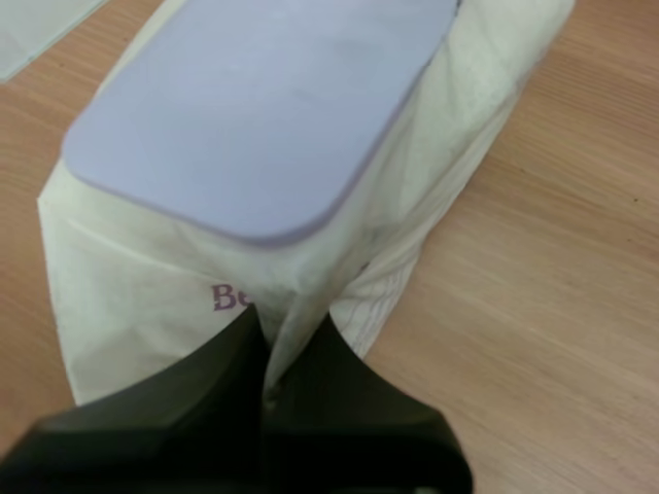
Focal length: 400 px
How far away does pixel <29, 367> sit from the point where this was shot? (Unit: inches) Approximately 5.4 in.
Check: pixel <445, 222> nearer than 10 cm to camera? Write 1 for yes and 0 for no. 0
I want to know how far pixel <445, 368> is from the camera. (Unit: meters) I'd say 0.143 m.
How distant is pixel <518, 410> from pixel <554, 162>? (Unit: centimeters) I get 11.0 cm.
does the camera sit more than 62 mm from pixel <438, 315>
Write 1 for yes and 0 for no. 1
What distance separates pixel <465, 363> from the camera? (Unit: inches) 5.7 in or so.
